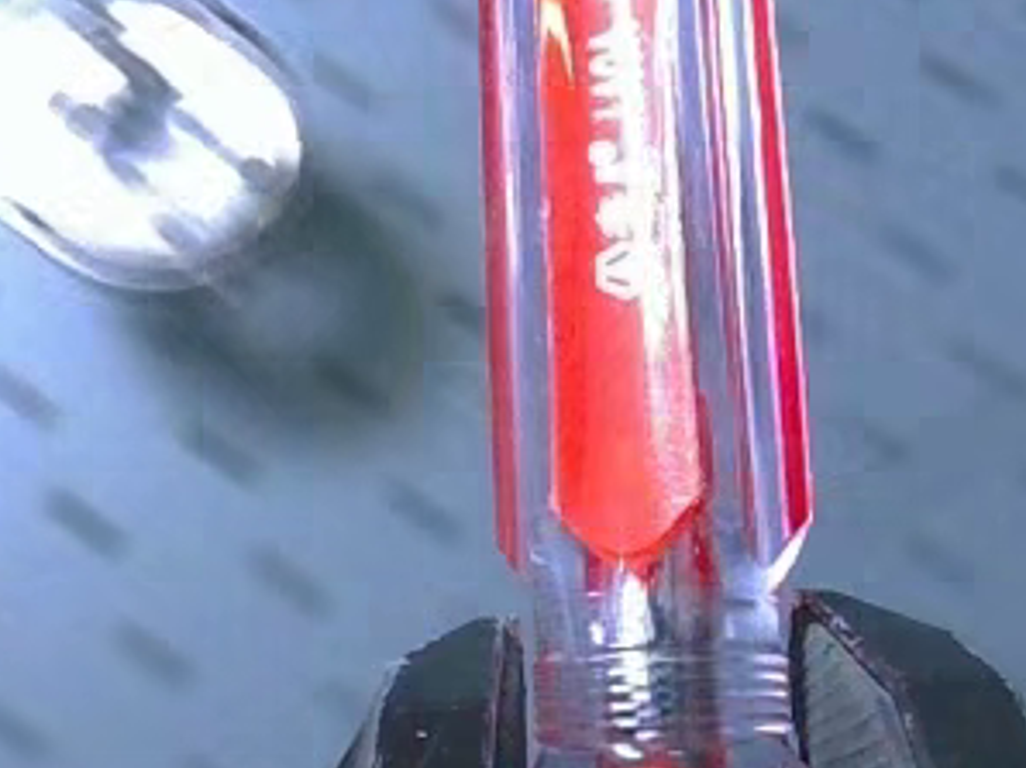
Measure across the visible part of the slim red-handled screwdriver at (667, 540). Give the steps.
True span ≈ 2.2 cm
Opposite edges: (503, 549), (799, 534)
Apparent span = √((799 - 503)² + (549 - 534)²) = 296 px
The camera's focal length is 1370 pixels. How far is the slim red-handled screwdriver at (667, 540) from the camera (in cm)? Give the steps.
Depth = focal length × true span / apparent span = 1370 × 2.2 / 296 = 10.2 cm
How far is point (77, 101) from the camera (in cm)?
27.0
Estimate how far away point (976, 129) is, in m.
0.280
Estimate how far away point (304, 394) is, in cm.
26.5
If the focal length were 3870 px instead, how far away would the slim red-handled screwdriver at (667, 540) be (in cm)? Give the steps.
Depth = focal length × true span / apparent span = 3870 × 2.2 / 296 = 28.8 cm
